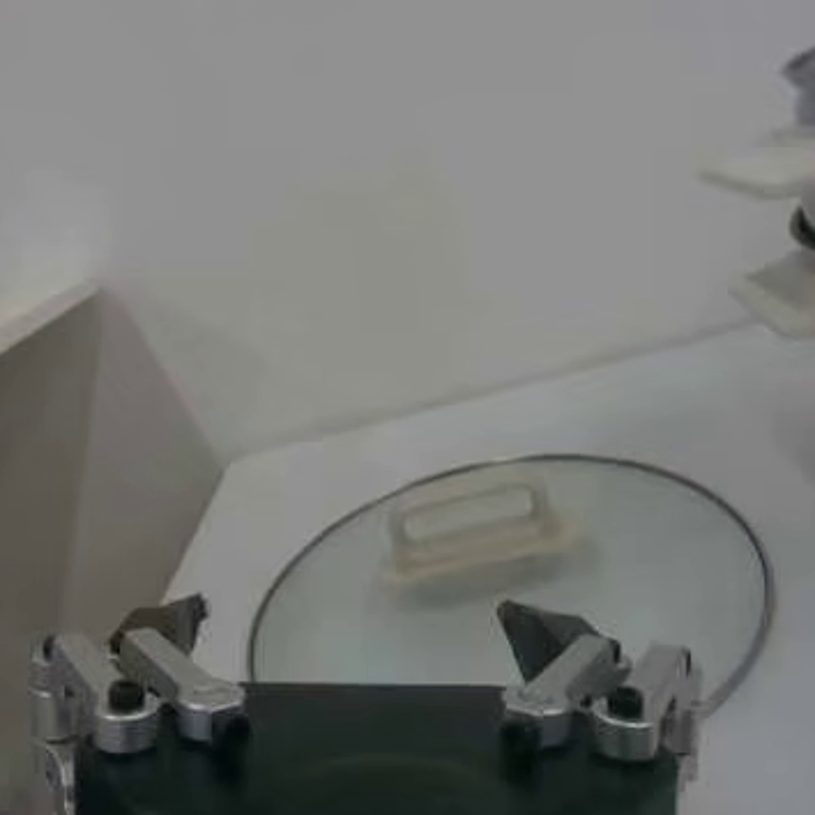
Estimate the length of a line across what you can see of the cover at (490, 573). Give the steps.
True span ≈ 27.9 cm
Endpoints: (292, 557), (771, 597)
Span in the image = √((771 − 292)² + (597 − 557)²) = 481 px
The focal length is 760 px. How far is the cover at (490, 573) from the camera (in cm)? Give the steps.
Distance from the camera = focal length × true span ÷ span in the image = 760 × 27.9 ÷ 481 = 44.1 cm
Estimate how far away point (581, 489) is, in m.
0.48
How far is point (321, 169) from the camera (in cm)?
61.9
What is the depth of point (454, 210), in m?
0.62
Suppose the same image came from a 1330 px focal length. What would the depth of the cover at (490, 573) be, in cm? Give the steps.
Distance from the camera = focal length × true span ÷ span in the image = 1330 × 27.9 ÷ 481 = 77.1 cm
